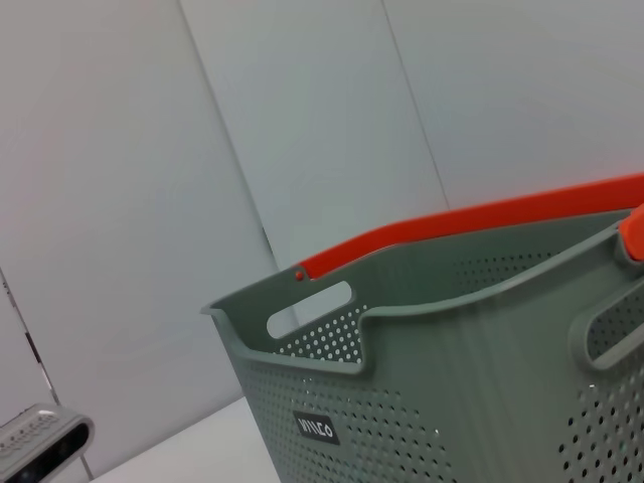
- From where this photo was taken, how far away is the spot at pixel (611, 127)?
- 46.9 cm.
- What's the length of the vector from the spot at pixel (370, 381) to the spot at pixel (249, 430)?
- 47.8 cm.
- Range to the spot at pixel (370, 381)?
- 36.3 cm.
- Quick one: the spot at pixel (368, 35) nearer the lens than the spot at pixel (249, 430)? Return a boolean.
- True
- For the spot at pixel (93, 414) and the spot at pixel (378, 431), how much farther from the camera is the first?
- 48.0 cm.
